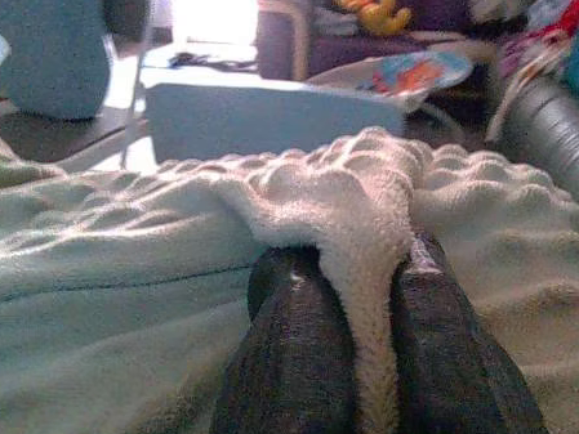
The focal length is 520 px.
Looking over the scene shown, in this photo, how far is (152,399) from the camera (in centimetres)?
8.9

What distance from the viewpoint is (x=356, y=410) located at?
61mm

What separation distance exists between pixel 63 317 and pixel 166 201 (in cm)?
3.2

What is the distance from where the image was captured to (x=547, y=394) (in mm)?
86

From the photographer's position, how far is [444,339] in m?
0.06

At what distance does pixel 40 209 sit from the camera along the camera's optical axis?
15.4cm

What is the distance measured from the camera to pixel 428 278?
0.07 meters

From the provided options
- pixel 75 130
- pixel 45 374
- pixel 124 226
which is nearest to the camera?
pixel 45 374

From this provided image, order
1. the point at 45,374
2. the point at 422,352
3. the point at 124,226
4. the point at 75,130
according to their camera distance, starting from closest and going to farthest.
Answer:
1. the point at 422,352
2. the point at 45,374
3. the point at 124,226
4. the point at 75,130

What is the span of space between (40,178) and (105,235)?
0.304 feet

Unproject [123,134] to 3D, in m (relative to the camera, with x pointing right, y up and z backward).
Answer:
(-0.344, 0.171, -1.099)

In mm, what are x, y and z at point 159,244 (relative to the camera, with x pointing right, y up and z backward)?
(-26, -5, -107)

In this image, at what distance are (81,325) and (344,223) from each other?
2.20 inches

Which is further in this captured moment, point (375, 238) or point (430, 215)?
point (430, 215)

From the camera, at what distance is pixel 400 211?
0.266ft

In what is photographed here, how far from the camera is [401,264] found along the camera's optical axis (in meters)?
0.08

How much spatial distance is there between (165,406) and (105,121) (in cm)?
111.8

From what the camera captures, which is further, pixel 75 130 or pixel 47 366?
pixel 75 130

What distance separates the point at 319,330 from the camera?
0.210 ft

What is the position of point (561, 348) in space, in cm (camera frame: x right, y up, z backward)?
(5.1, -2.5, -9.5)

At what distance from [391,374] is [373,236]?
0.02 meters

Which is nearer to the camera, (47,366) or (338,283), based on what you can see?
(338,283)

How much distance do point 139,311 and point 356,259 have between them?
1.98 inches
